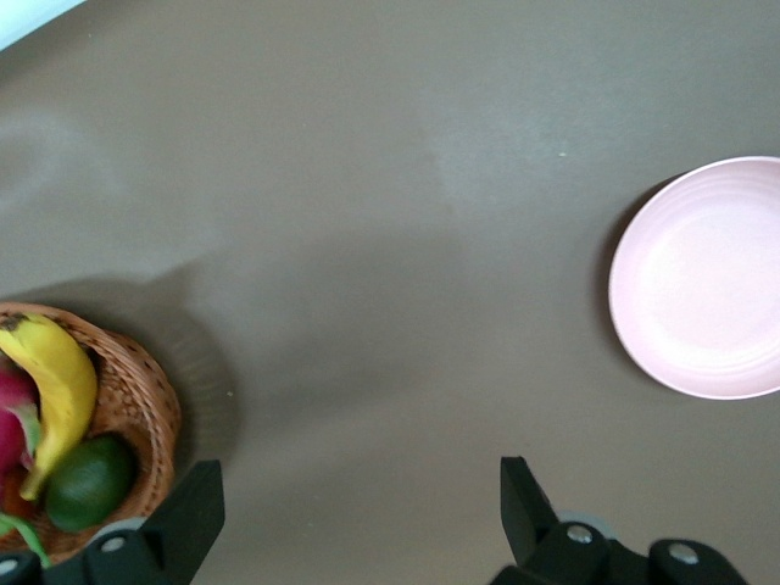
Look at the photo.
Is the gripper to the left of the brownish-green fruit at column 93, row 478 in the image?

No

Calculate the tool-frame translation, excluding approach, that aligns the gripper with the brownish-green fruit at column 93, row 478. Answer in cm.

25.2 centimeters left, then 13.1 centimeters down

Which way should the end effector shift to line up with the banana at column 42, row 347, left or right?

Left

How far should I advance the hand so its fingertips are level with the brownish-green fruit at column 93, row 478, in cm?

Roughly 23.8 centimeters

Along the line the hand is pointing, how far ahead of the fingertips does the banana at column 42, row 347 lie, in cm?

Roughly 18.8 centimeters

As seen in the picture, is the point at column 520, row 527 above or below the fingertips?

Below

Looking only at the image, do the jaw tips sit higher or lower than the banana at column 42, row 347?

Lower

